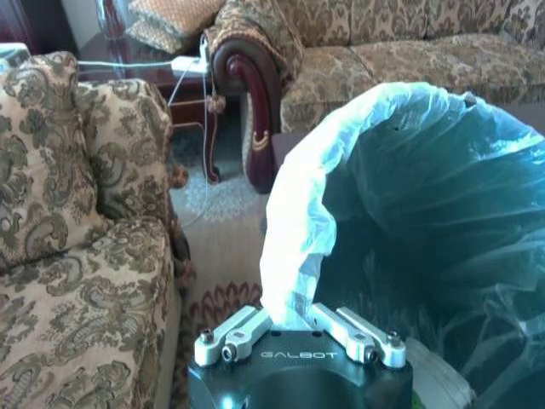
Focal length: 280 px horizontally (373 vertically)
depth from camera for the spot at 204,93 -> I'd estimate 134.4 centimetres.
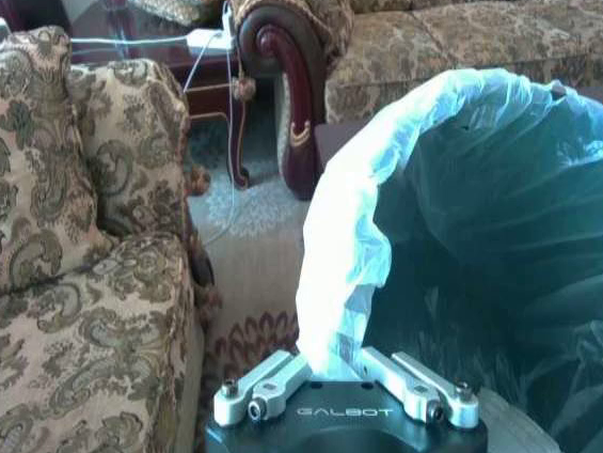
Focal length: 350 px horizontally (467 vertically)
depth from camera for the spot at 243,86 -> I'd estimate 132.6 centimetres.
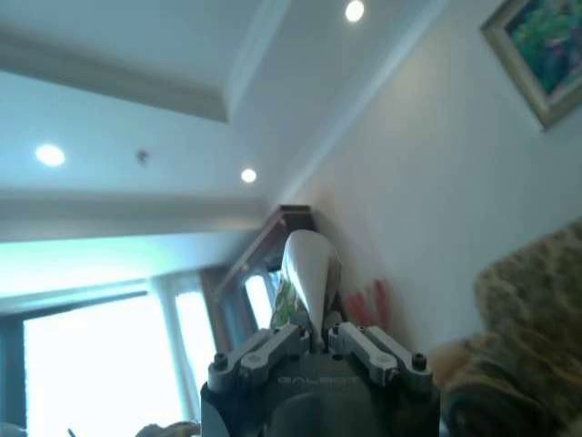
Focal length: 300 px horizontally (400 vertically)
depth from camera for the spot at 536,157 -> I'd estimate 179.6 centimetres.
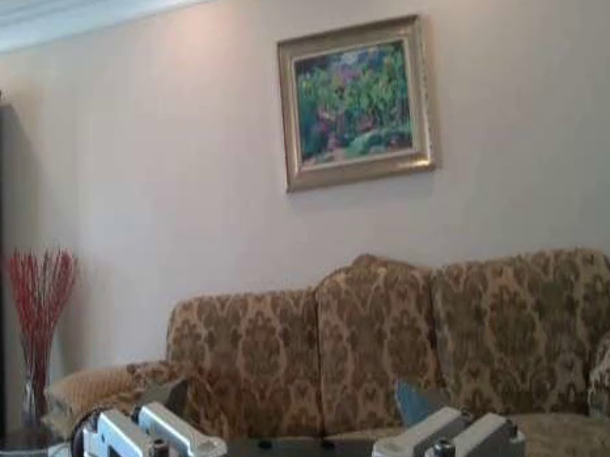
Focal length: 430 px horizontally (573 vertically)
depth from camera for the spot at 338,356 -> I'd estimate 193.6 centimetres.
